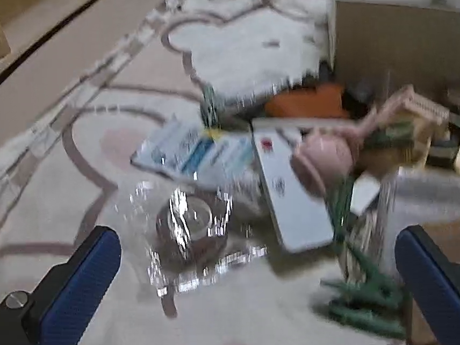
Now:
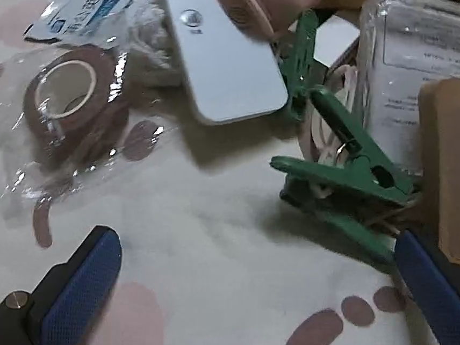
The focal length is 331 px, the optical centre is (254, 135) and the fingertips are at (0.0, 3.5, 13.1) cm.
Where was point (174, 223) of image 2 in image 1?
[262, 308]
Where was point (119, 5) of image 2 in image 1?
[210, 152]
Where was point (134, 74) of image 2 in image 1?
[235, 214]
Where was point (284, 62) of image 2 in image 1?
[332, 211]
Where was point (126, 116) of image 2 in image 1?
[226, 240]
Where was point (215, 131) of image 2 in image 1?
[290, 255]
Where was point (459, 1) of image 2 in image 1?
[447, 166]
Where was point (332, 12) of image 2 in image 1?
[362, 170]
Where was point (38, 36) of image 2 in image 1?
[144, 164]
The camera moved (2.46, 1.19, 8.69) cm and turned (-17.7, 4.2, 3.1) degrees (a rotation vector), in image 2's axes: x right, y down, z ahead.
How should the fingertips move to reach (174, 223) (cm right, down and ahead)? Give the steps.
Match in image 1: (262, 308)
Lens distortion: too large to triangulate
Depth ≈ 11.6 cm
Right of the camera ≈ -3.0 cm
Down from the camera ≈ 3.3 cm
Offset = (right, down, depth) - fingertips = (-3.0, 3.3, 11.6) - (0.0, 3.5, 13.1) = (-3.0, -0.2, -1.5) cm
Between the fingers? maybe
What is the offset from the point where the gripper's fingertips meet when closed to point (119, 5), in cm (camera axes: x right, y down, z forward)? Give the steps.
Match in image 1: (210, 152)
Lens distortion: too large to triangulate
Depth ≈ 18.0 cm
Right of the camera ≈ -8.3 cm
Down from the camera ≈ -8.0 cm
Offset = (right, down, depth) - fingertips = (-8.3, -8.0, 18.0) - (0.0, 3.5, 13.1) = (-8.3, -11.5, 4.9) cm
Between the fingers? no
